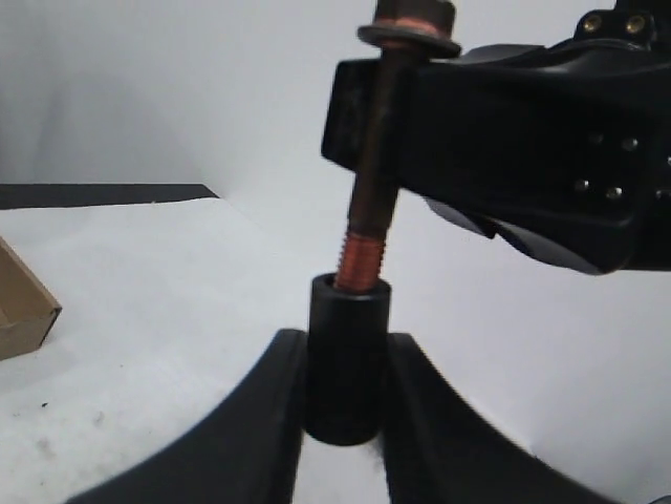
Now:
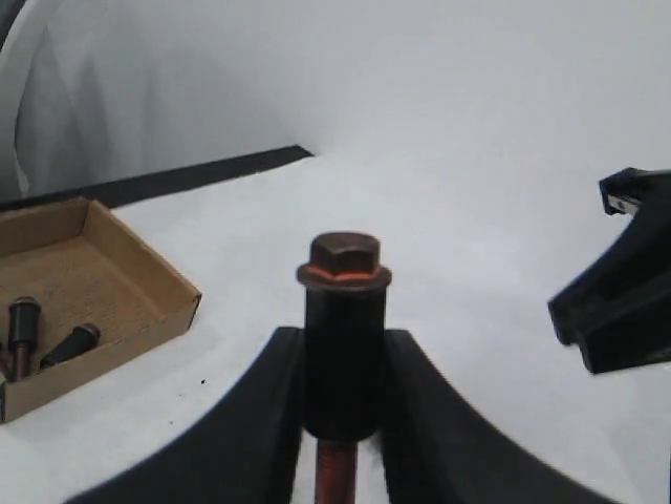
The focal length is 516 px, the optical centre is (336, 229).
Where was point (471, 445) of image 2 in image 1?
on the gripper
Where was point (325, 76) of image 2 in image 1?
[238, 119]
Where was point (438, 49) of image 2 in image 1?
hidden
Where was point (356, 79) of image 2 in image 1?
[269, 127]
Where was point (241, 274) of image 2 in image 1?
[114, 298]
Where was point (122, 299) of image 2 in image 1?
out of view
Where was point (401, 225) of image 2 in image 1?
[294, 274]
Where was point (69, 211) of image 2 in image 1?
out of view
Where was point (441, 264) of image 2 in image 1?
hidden
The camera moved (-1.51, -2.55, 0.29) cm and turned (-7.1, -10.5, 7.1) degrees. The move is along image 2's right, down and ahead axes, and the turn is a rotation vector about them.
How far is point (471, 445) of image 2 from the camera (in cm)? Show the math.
In image 1: it moves with the camera, so can't triangulate
Depth ≈ 7.2 cm
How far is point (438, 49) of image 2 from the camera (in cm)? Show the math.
In image 1: hidden, so can't triangulate
Depth ≈ 69.8 cm
